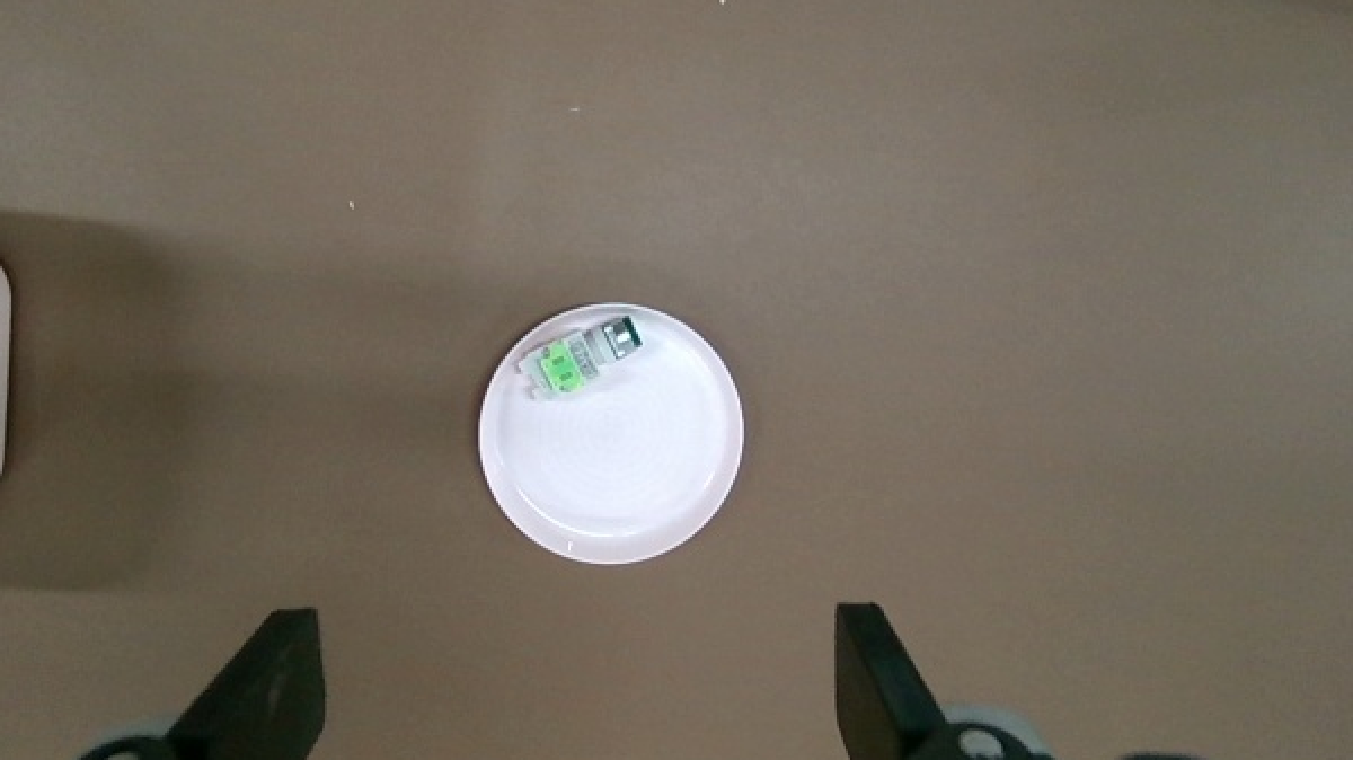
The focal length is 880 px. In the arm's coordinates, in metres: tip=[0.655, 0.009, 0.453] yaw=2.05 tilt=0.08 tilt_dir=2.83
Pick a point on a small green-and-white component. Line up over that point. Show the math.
Small green-and-white component: pixel (580, 357)
Going straight down, the gripper lands at: (579, 356)
Error right in the image ≈ 0.001 m
Error up in the image ≈ 0.000 m
Image right, in the arm's axes = (cos(yaw), sin(yaw)) = (cos(2.05), sin(2.05)) = (-0.461, 0.887)
Image up, in the arm's axes = (-sin(yaw), cos(yaw)) = (-0.887, -0.461)
Move = error right × image right + error up × image up = 0.001 × (-0.461, 0.887) + 0.000 × (-0.887, -0.461) = (0.000, 0.001) m
New position = tip + move = (0.655, 0.009) + (0.000, 0.001) = (0.655, 0.010) m
Length of the move = √(0.000² + 0.001²) = 0.001 m
Lined up already (within 0.02 m)? 0.001 < 0.02, so yes
